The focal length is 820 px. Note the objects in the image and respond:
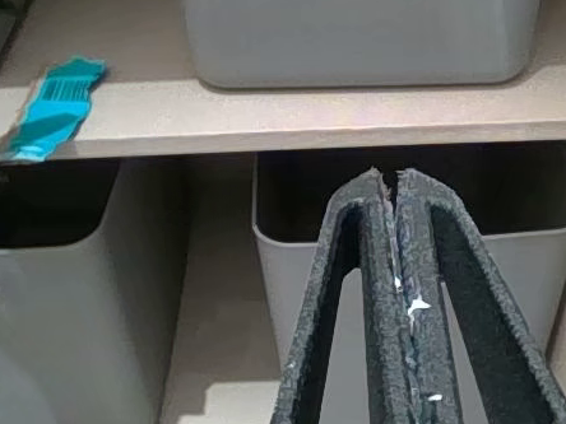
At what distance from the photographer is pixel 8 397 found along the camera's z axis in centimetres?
79.3

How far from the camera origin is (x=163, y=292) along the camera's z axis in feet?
2.890

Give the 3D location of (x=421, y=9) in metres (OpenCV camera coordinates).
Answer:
(0.089, -0.130, 0.526)

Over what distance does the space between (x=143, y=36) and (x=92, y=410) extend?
372 mm

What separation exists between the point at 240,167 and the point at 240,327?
24.9cm

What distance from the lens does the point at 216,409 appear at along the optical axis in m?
0.890

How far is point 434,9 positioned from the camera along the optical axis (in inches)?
20.70

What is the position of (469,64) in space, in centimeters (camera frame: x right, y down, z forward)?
(12.7, -10.0, 55.4)

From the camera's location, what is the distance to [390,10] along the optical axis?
1.737 feet

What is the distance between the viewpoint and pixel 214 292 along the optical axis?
994 millimetres

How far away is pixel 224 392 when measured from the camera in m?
0.903

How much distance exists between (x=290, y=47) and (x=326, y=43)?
0.025 m

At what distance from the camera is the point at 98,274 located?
0.678m

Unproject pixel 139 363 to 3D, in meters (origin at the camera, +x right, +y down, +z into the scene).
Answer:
(-0.135, 0.143, 0.788)

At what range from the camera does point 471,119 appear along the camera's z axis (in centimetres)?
55.2
